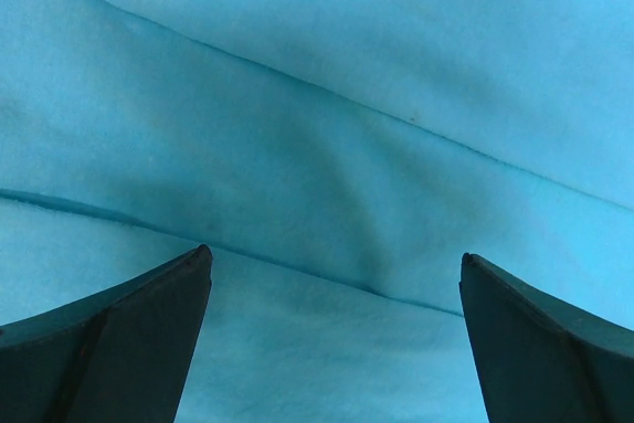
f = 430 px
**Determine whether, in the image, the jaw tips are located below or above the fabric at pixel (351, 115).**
below

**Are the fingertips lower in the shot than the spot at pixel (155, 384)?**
no

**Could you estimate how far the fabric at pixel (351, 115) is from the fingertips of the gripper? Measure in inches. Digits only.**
2.1

